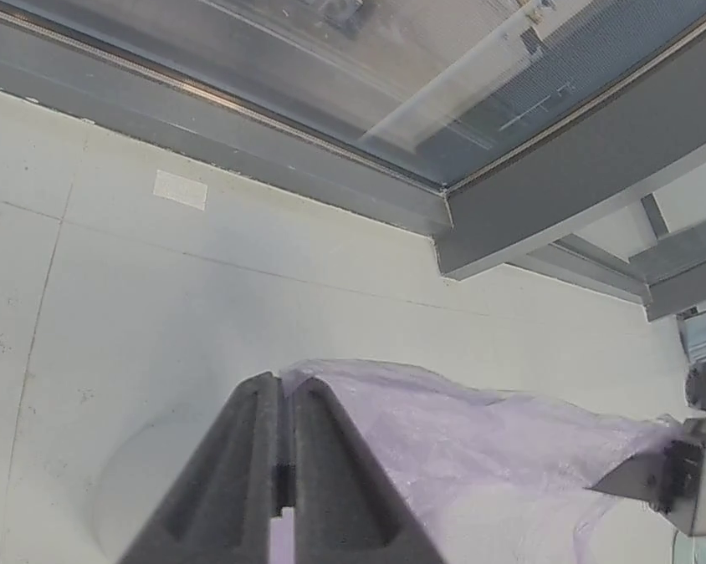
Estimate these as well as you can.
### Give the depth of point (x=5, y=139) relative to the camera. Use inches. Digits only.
14.4

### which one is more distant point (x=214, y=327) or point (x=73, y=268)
point (x=214, y=327)

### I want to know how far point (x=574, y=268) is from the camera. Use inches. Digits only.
47.9

